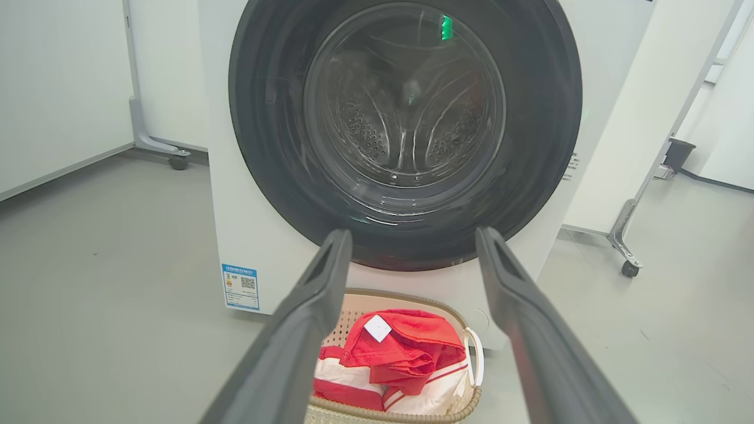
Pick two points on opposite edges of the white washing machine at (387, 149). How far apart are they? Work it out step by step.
Real span ≈ 61.4 cm
Endpoints: (209, 149), (594, 149)
Span in the image = 594 - 209 = 385 px
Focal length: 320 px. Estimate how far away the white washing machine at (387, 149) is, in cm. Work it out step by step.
Depth = focal length * real span / span in the image = 320 * 61.4 / 385 = 51.0 cm
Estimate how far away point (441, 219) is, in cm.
53.1
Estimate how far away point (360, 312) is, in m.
0.58
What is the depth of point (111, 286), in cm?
58.3
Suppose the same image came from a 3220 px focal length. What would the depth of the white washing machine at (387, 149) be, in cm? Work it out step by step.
Depth = focal length * real span / span in the image = 3220 * 61.4 / 385 = 513.5 cm
